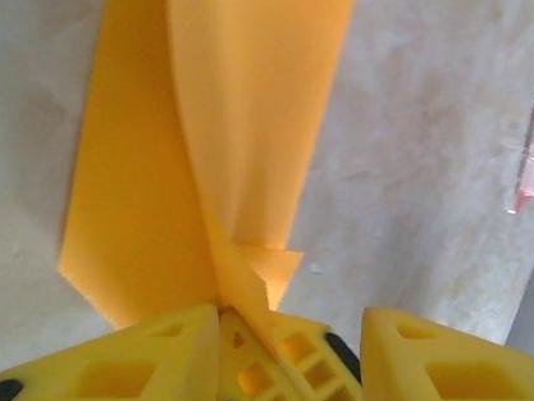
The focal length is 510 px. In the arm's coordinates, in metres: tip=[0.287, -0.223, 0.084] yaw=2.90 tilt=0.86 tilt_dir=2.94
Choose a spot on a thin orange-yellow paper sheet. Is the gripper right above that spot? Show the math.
Thin orange-yellow paper sheet: at (219, 49)
Where the gripper would land: (91, 201)
Error right in the picture ≈ 0.046 m
Error up in the picture ≈ 0.034 m
Picture right, in the arm's axes = (cos(yaw), sin(yaw)) = (cos(2.90), sin(2.90)) = (-0.971, 0.239)
Picture up, in the arm's axes = (-sin(yaw), cos(yaw)) = (-0.239, -0.971)
Move = error right · picture right + error up · picture up = 0.046 · (-0.971, 0.239) + 0.034 · (-0.239, -0.971) = (-0.053, -0.022) m
New position = tip + move = (0.287, -0.223) + (-0.053, -0.022) = (0.234, -0.245) m
Length of the move = √((-0.053)² + (-0.022)²) = 0.057 m
Lined up (within 0.02 m)? 0.057 ≥ 0.02, so no
